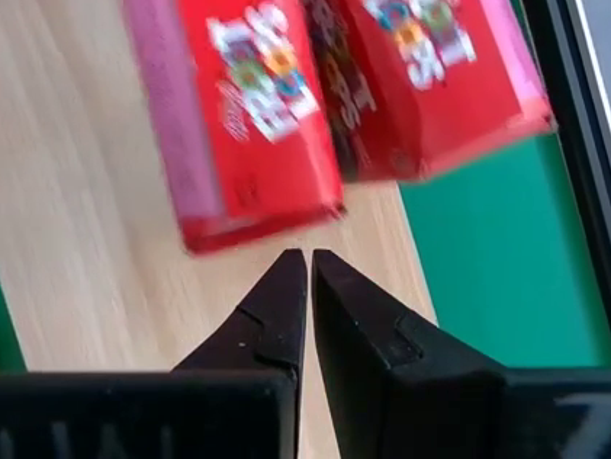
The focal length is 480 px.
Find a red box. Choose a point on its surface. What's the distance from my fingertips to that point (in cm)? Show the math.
Where the fingertips would meet: pixel (318, 280), depth ≈ 10.9 cm
Red box: pixel (211, 0), depth ≈ 10.6 cm
Forward = object depth - fingertip depth = 10.6 - 10.9 = -0.3 cm
Right of the fingertips ≈ -2.4 cm
Down from the fingertips ≈ -6.3 cm
Straight-line distance = √(forward² + right² + down²) = √((-0.3)² + (-2.4)² + (-6.3)²) = 6.7 cm
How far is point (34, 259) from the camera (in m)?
0.217
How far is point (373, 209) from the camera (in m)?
0.238
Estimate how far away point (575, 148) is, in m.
0.297
